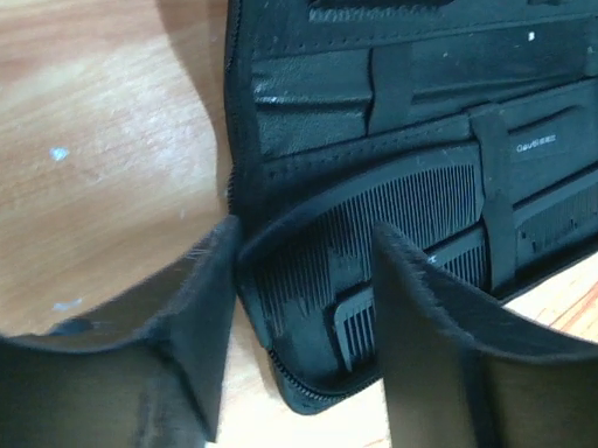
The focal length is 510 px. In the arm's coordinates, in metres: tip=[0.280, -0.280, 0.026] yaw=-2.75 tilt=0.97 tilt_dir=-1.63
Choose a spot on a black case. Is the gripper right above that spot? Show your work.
Black case: pixel (437, 103)
Where the gripper would land: (290, 227)
Offset right in the picture ≈ 0.064 m
Offset up in the picture ≈ 0.042 m
Picture right, in the arm's axes = (cos(yaw), sin(yaw)) = (cos(-2.75), sin(-2.75)) = (-0.924, -0.382)
Picture up, in the arm's axes = (-sin(yaw), cos(yaw)) = (0.382, -0.924)
Move = offset right × picture right + offset up × picture up = 0.064 × (-0.924, -0.382) + 0.042 × (0.382, -0.924) = (-0.043, -0.063) m
New position = tip + move = (0.280, -0.280) + (-0.043, -0.063) = (0.237, -0.343) m
Distance to move = √((-0.043)² + (-0.063)²) = 0.076 m
Lined up (within 0.02 m)? 0.076 ≥ 0.02, so no
